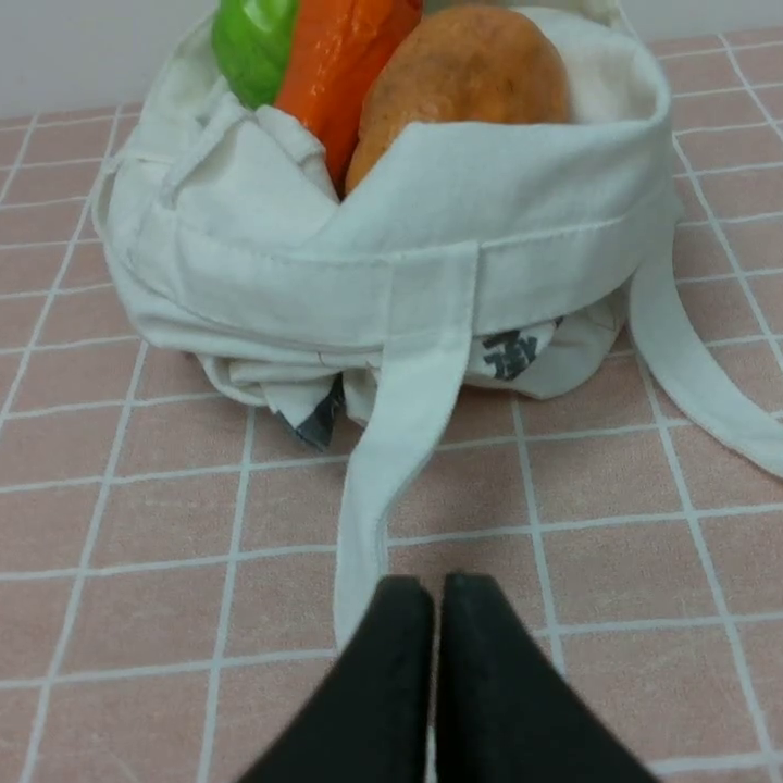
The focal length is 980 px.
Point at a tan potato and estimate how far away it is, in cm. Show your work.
Position in the image: (476, 69)
Edges: (362, 112), (556, 49)
Size in the image = √((556 − 362)² + (112 − 49)²) = 204 px
True size ≈ 6.5 cm
Depth = focal length × true size / size in the image = 980 × 6.5 / 204 = 31.2 cm
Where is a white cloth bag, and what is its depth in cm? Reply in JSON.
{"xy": [500, 232], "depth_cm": 27.1}
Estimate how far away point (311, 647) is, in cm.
28.0
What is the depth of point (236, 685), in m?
0.272
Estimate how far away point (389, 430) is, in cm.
27.0
